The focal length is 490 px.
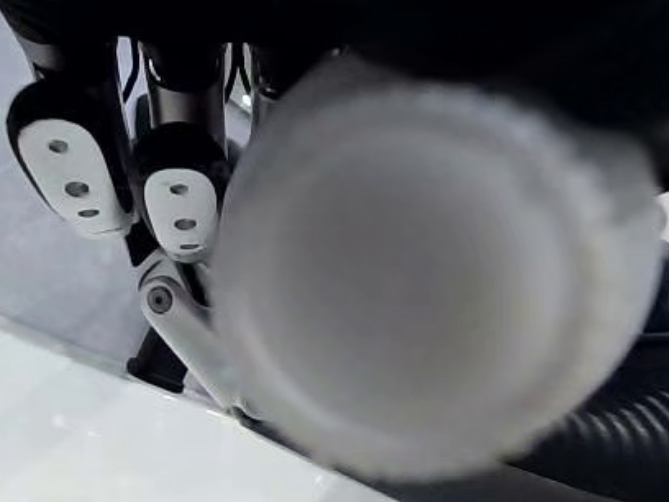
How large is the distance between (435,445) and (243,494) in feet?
1.261

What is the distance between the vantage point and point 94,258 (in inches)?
17.23

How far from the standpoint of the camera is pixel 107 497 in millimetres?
336

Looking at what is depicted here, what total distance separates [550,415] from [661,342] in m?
0.056

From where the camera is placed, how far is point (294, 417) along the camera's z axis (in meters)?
0.075

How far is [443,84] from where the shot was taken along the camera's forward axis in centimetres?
5.5

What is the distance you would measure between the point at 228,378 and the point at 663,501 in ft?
0.329

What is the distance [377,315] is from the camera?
6.7 cm

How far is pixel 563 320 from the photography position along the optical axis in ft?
0.194

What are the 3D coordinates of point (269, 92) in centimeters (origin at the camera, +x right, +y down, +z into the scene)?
(-1.0, -2.5, 7.9)

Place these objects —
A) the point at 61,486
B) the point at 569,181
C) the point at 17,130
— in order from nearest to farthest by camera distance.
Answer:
the point at 569,181 → the point at 17,130 → the point at 61,486

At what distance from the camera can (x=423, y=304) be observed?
6.4 cm

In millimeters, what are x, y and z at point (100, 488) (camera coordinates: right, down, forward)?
(-168, 170, 334)

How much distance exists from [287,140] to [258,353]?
32 millimetres

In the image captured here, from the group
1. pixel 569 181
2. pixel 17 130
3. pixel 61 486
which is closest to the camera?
pixel 569 181

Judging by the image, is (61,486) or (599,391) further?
(61,486)

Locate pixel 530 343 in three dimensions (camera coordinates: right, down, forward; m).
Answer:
(0.023, 0.011, 0.061)

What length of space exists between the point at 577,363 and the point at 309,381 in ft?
0.117

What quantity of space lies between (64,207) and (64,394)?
273mm

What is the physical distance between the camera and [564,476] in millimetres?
95

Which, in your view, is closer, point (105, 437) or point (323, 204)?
point (323, 204)

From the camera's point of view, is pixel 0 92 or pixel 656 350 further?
pixel 0 92

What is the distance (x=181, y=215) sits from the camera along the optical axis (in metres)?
0.110
